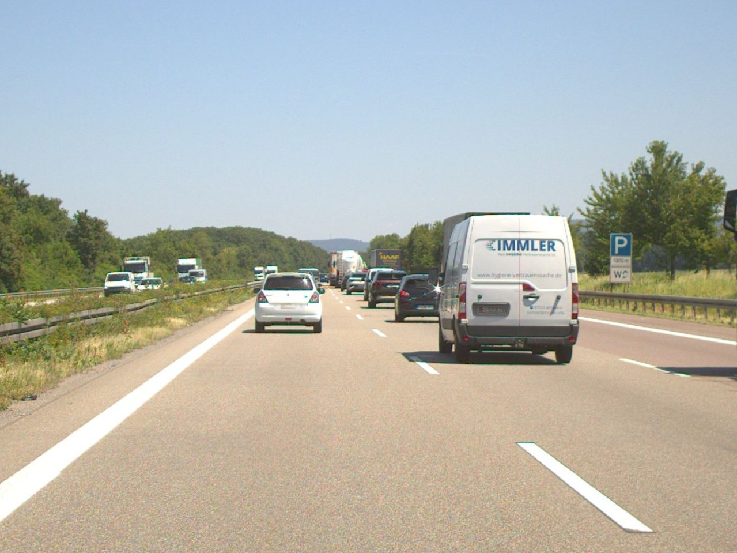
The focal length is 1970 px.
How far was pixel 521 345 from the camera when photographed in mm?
31488

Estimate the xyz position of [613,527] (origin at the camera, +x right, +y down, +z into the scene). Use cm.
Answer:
(149, 151, 1200)

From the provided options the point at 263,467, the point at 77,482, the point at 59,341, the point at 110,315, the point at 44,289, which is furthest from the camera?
the point at 110,315

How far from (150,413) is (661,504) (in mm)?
8707

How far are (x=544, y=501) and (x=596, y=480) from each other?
1.53 metres

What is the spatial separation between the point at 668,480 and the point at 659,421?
19.3 ft

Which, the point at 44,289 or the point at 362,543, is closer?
the point at 362,543

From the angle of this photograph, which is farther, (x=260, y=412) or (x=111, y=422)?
(x=260, y=412)

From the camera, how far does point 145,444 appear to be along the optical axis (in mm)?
17361

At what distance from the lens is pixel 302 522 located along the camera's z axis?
39.7 feet

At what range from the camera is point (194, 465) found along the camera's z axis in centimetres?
1551

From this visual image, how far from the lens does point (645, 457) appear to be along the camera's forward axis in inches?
653

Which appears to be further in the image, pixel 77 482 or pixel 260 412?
pixel 260 412

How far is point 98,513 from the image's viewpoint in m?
12.6

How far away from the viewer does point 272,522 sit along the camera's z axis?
39.8 ft

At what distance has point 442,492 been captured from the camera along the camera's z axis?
1384cm

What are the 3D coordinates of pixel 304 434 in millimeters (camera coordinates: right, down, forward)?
(-600, 1471, 18487)

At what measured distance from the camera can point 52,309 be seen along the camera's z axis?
33.5 metres

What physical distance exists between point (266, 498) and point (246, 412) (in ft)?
25.5

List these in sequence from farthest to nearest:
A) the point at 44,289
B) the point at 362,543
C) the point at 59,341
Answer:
the point at 44,289, the point at 59,341, the point at 362,543

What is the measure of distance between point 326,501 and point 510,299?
18.6 m

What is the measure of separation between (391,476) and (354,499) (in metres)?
1.71

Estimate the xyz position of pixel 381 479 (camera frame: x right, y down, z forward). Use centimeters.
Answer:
(10, 149, 1464)
